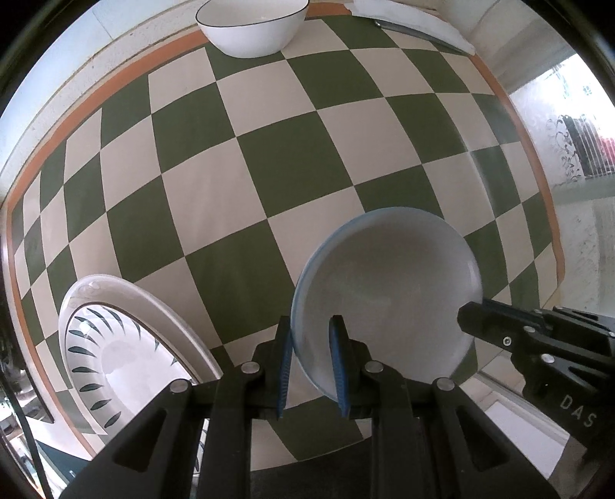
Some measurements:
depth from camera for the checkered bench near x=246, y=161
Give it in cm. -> 17.1 centimetres from the camera.
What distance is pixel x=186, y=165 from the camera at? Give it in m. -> Its depth is about 0.167 metres.
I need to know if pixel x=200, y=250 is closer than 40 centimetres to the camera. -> Yes.
